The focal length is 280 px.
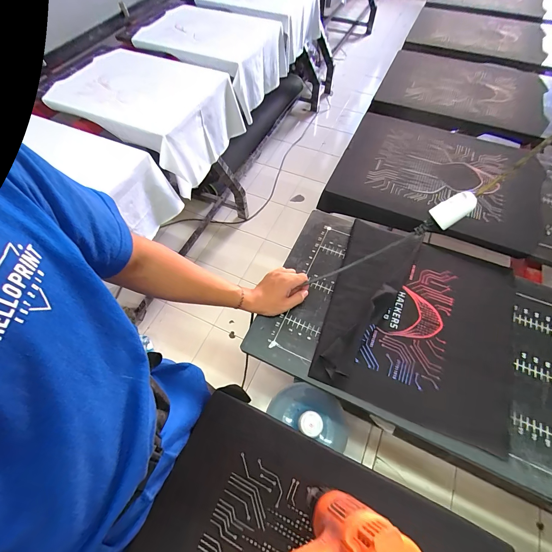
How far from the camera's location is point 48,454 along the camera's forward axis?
9.25 inches

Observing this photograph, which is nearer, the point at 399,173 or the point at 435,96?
the point at 399,173

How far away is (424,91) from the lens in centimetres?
103.1

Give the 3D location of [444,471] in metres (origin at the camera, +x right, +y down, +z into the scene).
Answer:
(0.689, 0.798, 1.152)

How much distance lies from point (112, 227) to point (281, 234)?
161.3 centimetres

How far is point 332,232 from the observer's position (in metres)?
0.71

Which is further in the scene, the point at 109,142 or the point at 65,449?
the point at 109,142

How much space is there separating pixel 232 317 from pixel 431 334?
1130mm

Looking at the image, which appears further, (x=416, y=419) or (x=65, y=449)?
(x=416, y=419)

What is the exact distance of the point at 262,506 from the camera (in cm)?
43.5

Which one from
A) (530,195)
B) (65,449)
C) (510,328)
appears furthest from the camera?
(530,195)

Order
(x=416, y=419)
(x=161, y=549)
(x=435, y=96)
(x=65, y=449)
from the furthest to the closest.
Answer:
(x=435, y=96), (x=416, y=419), (x=161, y=549), (x=65, y=449)

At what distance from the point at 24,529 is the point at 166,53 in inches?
64.30

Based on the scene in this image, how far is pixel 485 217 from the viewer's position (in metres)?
0.72

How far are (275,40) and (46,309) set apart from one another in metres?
1.74

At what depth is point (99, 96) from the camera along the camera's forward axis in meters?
1.06

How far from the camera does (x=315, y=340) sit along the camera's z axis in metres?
0.56

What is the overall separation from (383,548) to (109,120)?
1.28 metres

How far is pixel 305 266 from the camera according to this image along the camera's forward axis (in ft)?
2.13

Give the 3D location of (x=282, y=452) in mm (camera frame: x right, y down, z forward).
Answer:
(11, 294, 470)

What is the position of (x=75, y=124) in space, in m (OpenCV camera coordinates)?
(-0.696, -0.525, 0.979)

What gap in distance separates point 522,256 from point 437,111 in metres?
0.61

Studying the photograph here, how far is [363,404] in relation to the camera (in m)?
0.51
